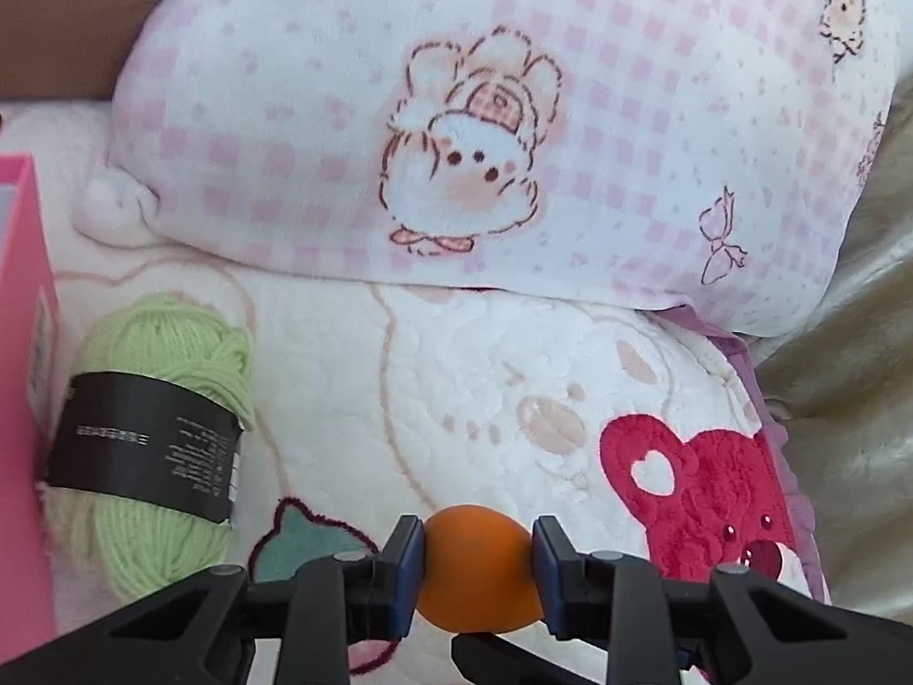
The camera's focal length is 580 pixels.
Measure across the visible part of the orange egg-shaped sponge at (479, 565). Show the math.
Real size ≈ 3.2 cm
Opposite edges: (479, 506), (479, 632)
Size in pixels = 632 - 506 = 126 px
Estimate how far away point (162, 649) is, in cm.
6.3
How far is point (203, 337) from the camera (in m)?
0.20
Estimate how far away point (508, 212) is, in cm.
31.5
